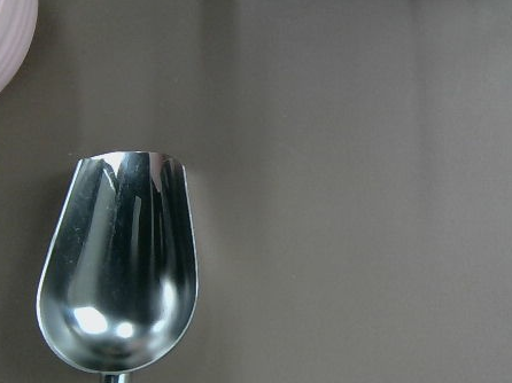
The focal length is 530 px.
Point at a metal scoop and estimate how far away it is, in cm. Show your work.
Pixel: (116, 299)
Endpoints: (37, 306), (174, 345)
Size in pixels = sqrt((174 - 37)^2 + (345 - 306)^2) = 142 px
Actual size ≈ 8.8 cm
Distance = focal length * actual size / size in pixels = 530 * 8.8 / 142 = 32.8 cm
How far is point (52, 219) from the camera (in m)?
0.37
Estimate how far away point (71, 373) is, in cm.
36.6
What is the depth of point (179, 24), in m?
0.38
